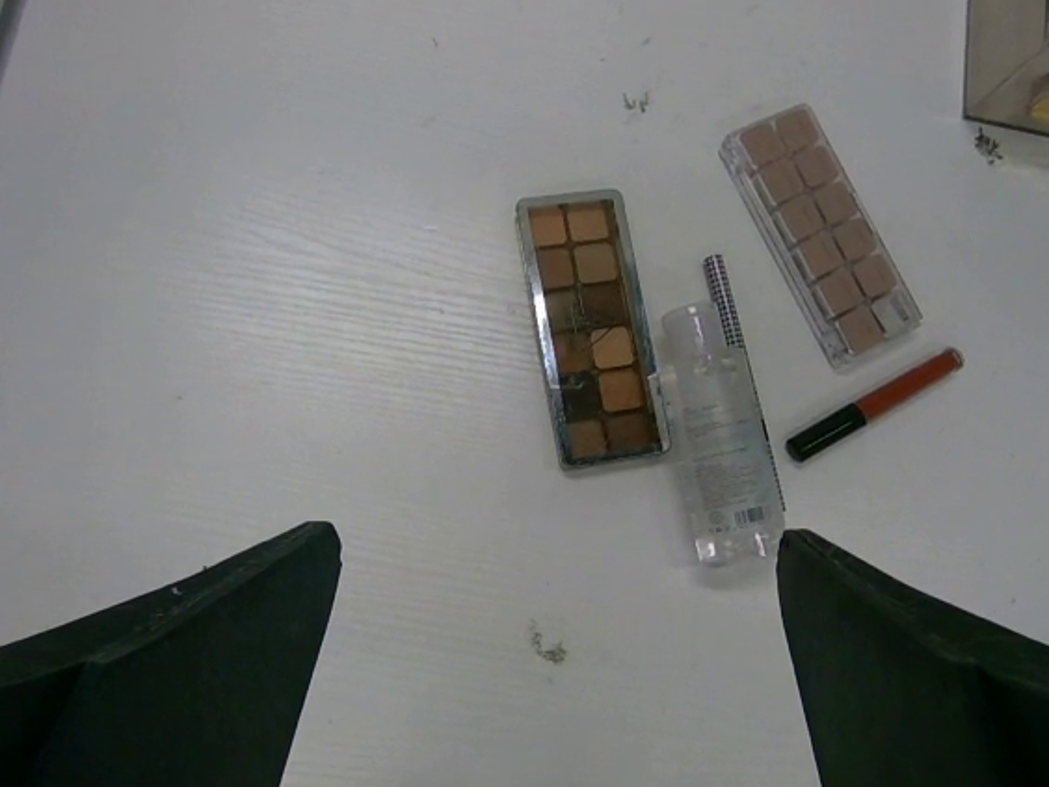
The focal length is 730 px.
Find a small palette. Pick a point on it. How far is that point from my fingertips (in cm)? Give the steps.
Where the fingertips would meet: at (553, 540), depth ≈ 14.9 cm
Small palette: at (821, 237), depth ≈ 35.9 cm
Forward = object depth - fingertip depth = 35.9 - 14.9 = 21.0 cm
Right of the fingertips ≈ 12.5 cm
Down from the fingertips ≈ -12.6 cm
Distance = √(forward² + right² + down²) = √(21.0² + 12.5² + (-12.6)²) = 27.5 cm
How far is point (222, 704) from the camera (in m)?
0.104
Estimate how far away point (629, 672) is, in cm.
32.9
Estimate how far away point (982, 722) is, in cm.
7.3
